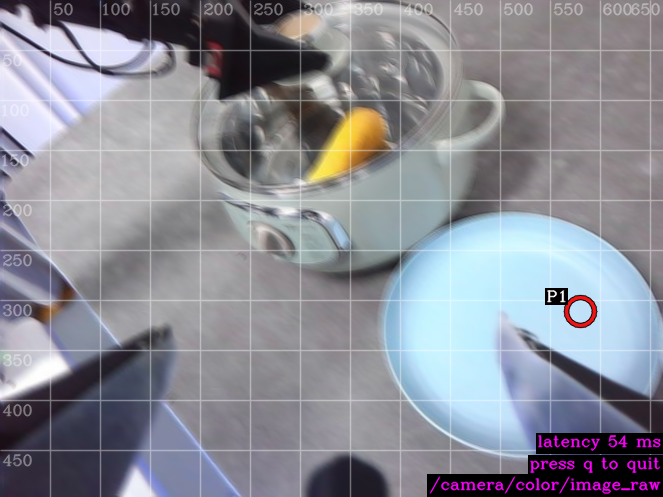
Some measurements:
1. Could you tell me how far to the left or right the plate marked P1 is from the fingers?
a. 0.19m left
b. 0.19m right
b
